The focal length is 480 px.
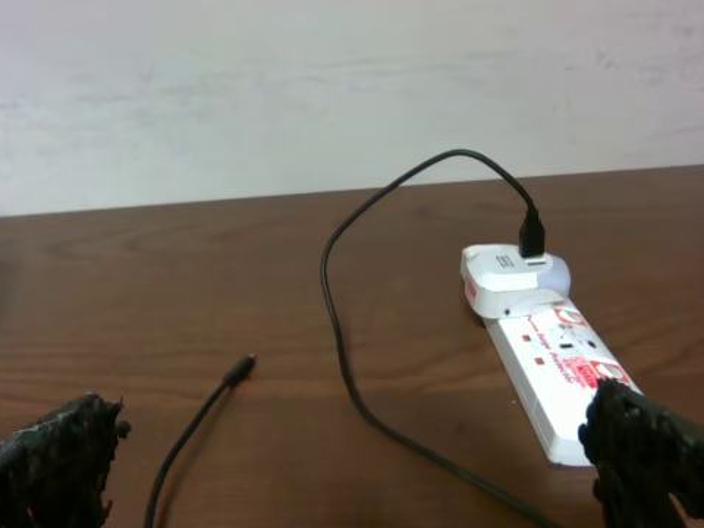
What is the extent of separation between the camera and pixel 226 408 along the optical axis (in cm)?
31.8

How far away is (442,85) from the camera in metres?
0.566

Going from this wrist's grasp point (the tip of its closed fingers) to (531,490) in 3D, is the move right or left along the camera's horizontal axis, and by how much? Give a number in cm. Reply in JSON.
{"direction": "right", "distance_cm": 9.9}

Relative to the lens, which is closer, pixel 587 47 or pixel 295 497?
pixel 295 497

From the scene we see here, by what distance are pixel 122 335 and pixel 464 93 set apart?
0.457m

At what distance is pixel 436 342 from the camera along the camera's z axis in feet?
1.191

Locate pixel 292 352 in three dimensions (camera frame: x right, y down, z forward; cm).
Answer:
(-4.6, 6.8, 36.2)

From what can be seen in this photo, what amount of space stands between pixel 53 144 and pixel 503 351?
1.854 ft

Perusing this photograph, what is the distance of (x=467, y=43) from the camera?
544mm

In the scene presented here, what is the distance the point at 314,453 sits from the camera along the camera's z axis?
28.4 centimetres

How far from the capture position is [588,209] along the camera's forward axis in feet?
1.779

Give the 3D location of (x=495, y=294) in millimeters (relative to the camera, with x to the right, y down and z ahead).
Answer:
(100, 21, 339)

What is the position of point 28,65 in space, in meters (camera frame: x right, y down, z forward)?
(-0.366, -0.225, 0.521)

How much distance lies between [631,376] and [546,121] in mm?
372

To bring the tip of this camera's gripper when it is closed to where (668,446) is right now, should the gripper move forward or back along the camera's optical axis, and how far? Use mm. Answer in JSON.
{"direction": "back", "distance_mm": 20}

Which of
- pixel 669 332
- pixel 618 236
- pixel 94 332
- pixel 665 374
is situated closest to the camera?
pixel 665 374

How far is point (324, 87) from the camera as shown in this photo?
0.557 meters

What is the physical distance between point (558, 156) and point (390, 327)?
38.3 cm

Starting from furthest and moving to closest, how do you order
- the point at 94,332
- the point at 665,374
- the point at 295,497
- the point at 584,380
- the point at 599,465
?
the point at 94,332, the point at 665,374, the point at 584,380, the point at 295,497, the point at 599,465

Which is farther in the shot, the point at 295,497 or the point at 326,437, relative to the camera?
the point at 326,437

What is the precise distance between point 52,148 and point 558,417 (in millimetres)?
615

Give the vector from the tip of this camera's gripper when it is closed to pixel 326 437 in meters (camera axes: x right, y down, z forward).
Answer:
(-0.013, 0.073, 0.199)

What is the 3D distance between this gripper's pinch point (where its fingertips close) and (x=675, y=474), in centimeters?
5.7

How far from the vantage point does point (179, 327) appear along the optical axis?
397 mm

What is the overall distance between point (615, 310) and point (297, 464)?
0.278 meters

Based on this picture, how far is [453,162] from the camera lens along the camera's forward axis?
61.7 centimetres

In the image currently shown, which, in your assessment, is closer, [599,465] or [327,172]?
[599,465]
